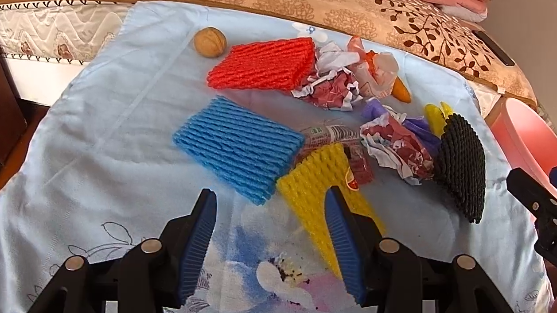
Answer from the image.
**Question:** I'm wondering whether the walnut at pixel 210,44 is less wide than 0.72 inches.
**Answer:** no

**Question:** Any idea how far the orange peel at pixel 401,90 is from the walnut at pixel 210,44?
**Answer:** about 8.9 inches

